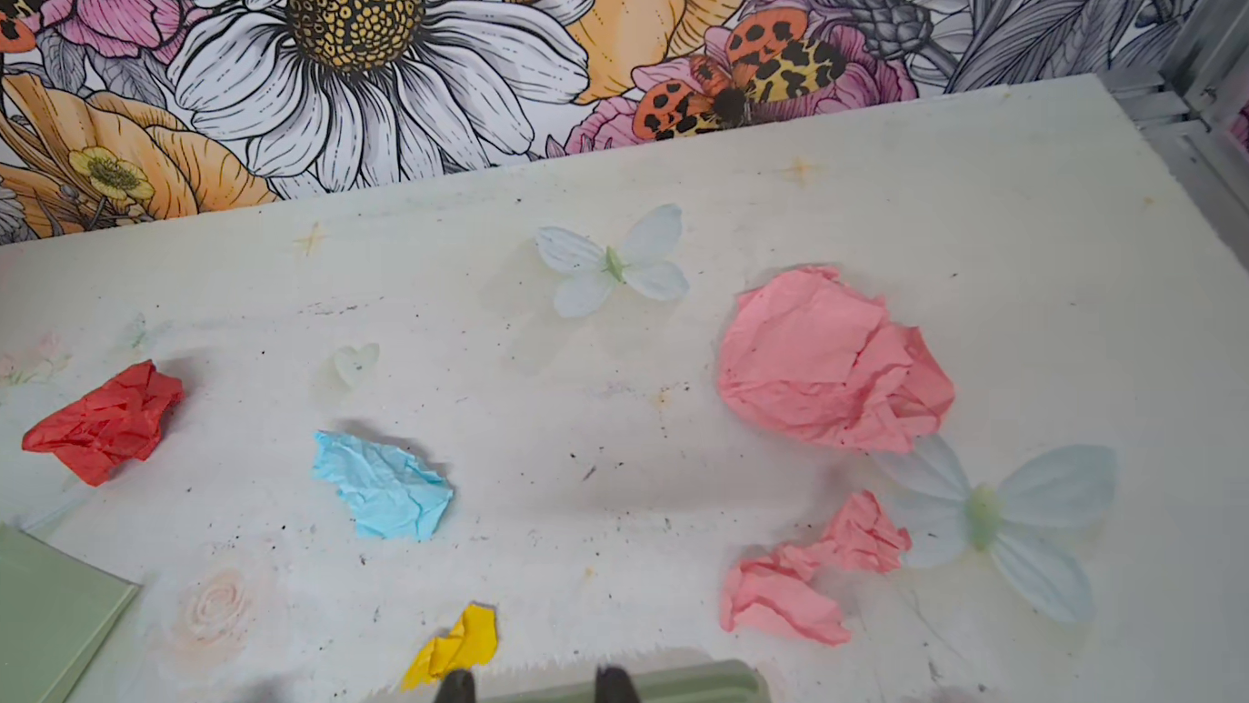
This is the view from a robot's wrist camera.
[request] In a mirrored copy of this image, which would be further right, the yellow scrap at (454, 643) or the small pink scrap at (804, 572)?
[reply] The yellow scrap.
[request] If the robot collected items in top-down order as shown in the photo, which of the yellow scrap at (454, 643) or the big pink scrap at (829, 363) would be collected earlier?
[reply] The big pink scrap.
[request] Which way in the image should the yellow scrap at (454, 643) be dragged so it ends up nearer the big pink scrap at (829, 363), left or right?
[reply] Right.
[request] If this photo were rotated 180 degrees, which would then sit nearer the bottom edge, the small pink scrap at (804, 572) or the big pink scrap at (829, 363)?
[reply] The big pink scrap.
